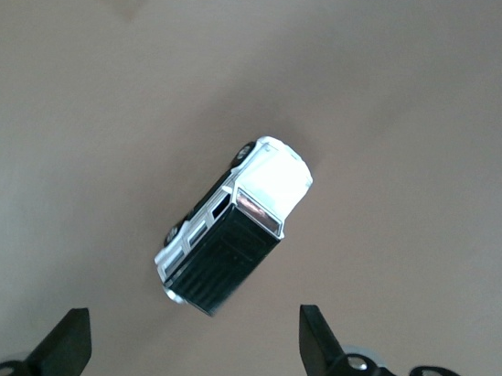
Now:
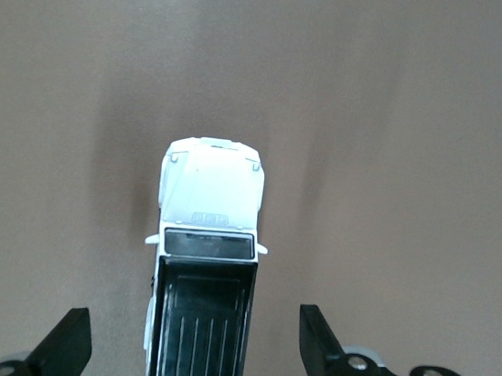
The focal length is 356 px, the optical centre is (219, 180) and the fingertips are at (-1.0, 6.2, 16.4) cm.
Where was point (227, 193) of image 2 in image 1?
[282, 189]
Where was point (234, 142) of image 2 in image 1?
[301, 159]
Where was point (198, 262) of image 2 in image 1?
[250, 219]
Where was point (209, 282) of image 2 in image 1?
[249, 234]
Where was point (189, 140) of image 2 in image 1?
[279, 142]
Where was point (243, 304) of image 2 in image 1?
[256, 258]
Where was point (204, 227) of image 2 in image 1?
[258, 200]
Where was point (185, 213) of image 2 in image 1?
[253, 185]
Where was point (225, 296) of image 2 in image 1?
[252, 248]
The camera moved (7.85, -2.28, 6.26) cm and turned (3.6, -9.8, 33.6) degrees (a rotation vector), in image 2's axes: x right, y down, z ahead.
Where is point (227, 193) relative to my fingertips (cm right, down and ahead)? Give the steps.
Match in image 1: (282, 189)
Lens distortion: small
With the camera's turn undone = (282, 189) rotated by (-3.6, 9.8, -33.6) degrees = (345, 155)
Disparity in x = 345 − 227 = 118 px
Pixels from centre = 345 − 219 = 126 px
Depth = (focal length × move right − pixels from centre × move ahead) ÷ disparity = (356 × 7.85 − 126 × 6.26) ÷ 118 = (2794.6 − 788.76) ÷ 118 = 2005.84 ÷ 118 = 17.0 cm
Right of the camera = (x − centre x) × depth ÷ focal length = (227 − 219) × 17.0 ÷ 356 = 0.4 cm
Down from the camera = (y − centre y) × depth ÷ focal length = (193 − 180) × 17.0 ÷ 356 = 0.6 cm
From the fingertips = (right, down, depth) − fingertips = (0.4, 0.6, 17.0) − (-1.0, 6.2, 16.4) = (1.4, -5.6, 0.6) cm
Between the fingers? no
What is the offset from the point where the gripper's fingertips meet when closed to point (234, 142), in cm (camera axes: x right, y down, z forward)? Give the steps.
Match in image 1: (301, 159)
Lens distortion: small
With the camera's turn undone = (301, 159) rotated by (-3.6, 9.8, -33.6) degrees = (344, 118)
Disparity in x = 344 − 234 = 110 px
Pixels from centre = 344 − 219 = 125 px
Depth = (focal length × move right − pixels from centre × move ahead) ÷ disparity = (356 × 7.85 − 125 × 6.26) ÷ 110 = (2794.6 − 782.5) ÷ 110 = 2012.1 ÷ 110 = 18.3 cm
Right of the camera = (x − centre x) × depth ÷ focal length = (234 − 219) × 18.3 ÷ 356 = 0.8 cm
Down from the camera = (y − centre y) × depth ÷ focal length = (142 − 180) × 18.3 ÷ 356 = -2.0 cm
From the fingertips = (right, down, depth) − fingertips = (0.8, -2.0, 18.3) − (-1.0, 6.2, 16.4) = (1.8, -8.2, 1.9) cm
Between the fingers? no
